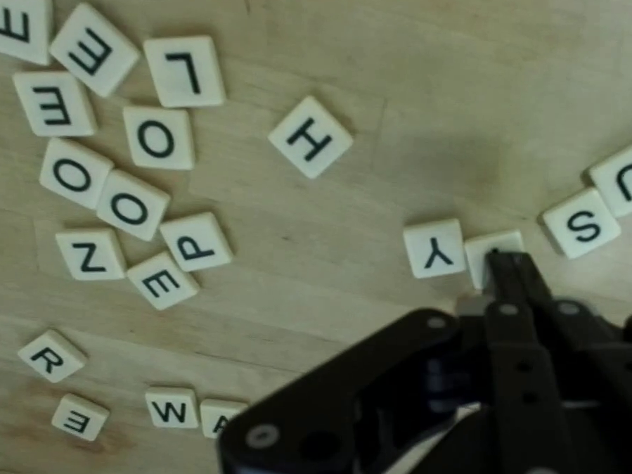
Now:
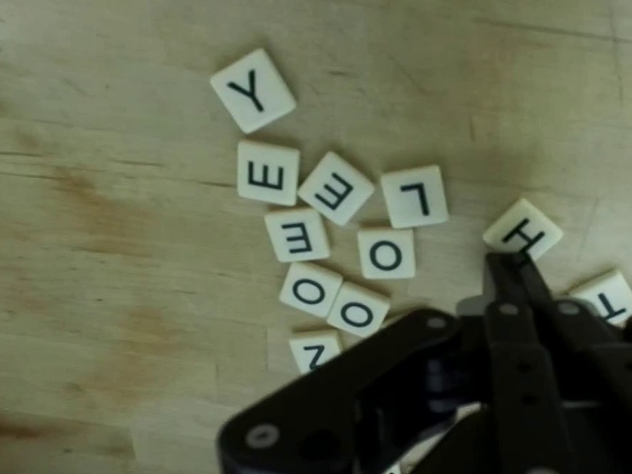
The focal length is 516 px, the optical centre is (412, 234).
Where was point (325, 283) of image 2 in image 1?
[90, 166]
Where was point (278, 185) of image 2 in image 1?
[23, 36]
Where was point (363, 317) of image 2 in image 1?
[137, 213]
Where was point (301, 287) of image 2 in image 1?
[63, 169]
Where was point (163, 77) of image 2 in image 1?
out of view
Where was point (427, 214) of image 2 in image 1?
[198, 93]
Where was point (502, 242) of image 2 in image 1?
[288, 144]
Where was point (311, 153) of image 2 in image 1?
[64, 4]
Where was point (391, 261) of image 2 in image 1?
[163, 146]
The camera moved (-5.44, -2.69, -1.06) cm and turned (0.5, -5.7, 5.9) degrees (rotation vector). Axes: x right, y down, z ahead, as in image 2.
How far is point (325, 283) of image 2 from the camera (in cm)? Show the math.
In image 1: (90, 166)
Lens distortion: small
Corrected for the turn = (90, 166) rotated by (-0.5, 5.7, -5.9) degrees = (153, 203)
Parallax in x = 153 - 325 = -172 px
Pixels from centre = 153 - 412 = -259 px
Depth = (focal length * move right - pixels from centre * move ahead) / parallax = (516 * (-5.44) - (-259) * (-1.06)) / (-172) = (-2807.04 - 274.54) / (-172) = -3081.58 / (-172) = 17.9 cm
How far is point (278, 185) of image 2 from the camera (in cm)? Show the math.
In image 1: (23, 36)
Lens distortion: small
Corrected for the turn = (23, 36) rotated by (-0.5, 5.7, -5.9) degrees = (83, 90)
Parallax in x = 83 - 278 = -195 px
Pixels from centre = 83 - 412 = -329 px
Depth = (focal length * move right - pixels from centre * move ahead) / parallax = (516 * (-5.44) - (-329) * (-1.06)) / (-195) = (-2807.04 - 348.74) / (-195) = -3155.78 / (-195) = 16.2 cm
